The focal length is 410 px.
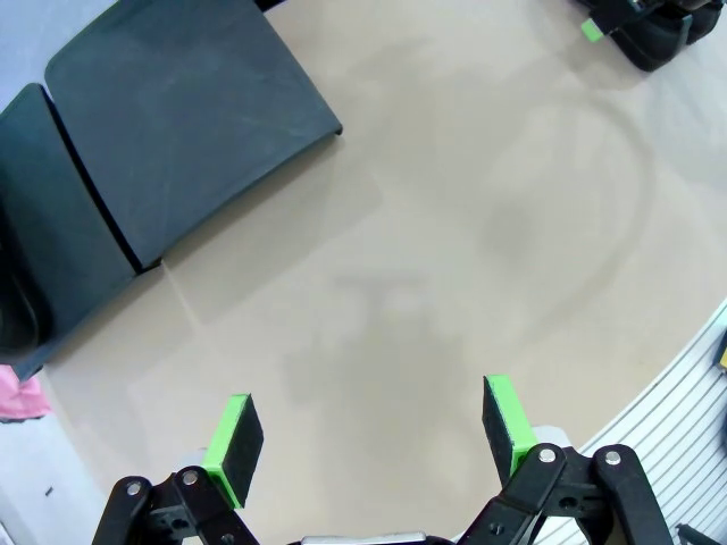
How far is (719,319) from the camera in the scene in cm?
48.7

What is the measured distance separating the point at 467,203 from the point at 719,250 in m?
0.34

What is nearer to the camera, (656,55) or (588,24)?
(588,24)

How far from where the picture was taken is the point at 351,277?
1.259ft

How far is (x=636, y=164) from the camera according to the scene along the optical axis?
38.0cm

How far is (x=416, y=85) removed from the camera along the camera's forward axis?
39.4cm

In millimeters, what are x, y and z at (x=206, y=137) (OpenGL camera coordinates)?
(-135, 121, -322)

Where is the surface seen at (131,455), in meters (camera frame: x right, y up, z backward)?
(-0.259, -0.198, -0.379)

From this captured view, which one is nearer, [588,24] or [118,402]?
[588,24]

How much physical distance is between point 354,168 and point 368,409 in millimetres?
230

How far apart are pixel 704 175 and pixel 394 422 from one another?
1.564ft

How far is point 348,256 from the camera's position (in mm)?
385

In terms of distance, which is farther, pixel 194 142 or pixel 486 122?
pixel 486 122

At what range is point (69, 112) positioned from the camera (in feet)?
0.99

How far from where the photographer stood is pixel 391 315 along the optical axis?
38.0cm

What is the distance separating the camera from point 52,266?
1.050ft

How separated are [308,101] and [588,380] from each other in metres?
0.38

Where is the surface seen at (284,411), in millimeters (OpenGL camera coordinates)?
(-76, -128, -378)

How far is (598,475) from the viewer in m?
0.08

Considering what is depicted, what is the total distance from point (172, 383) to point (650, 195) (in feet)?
1.82

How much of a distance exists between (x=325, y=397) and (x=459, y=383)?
0.417ft
